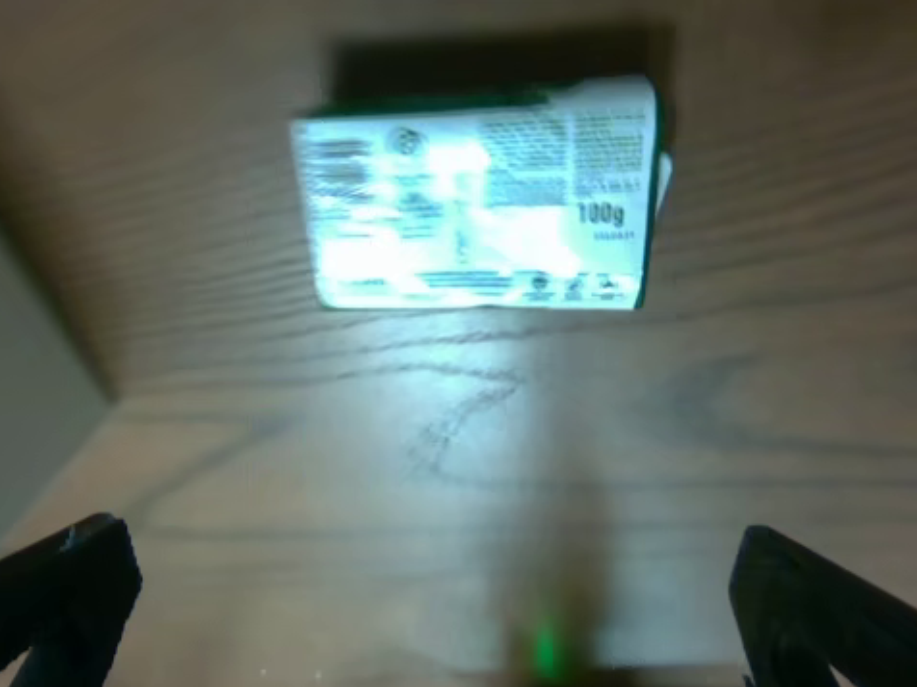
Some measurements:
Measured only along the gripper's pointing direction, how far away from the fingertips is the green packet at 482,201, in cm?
8.3 cm

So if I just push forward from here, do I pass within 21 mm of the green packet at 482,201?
no

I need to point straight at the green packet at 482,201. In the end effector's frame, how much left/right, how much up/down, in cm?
1.4 cm right, 3.9 cm up

